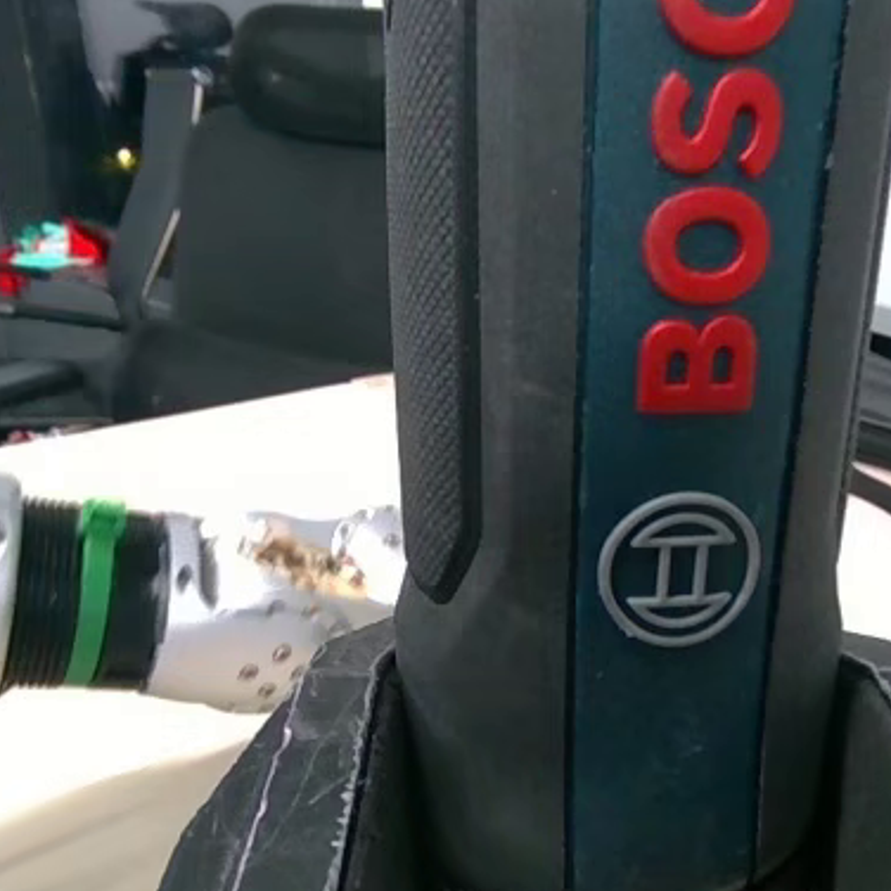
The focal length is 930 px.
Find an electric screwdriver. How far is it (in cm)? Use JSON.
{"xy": [640, 167], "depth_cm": 5.7}
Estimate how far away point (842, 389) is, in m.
0.064
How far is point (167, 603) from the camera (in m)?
0.264
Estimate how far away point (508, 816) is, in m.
0.071
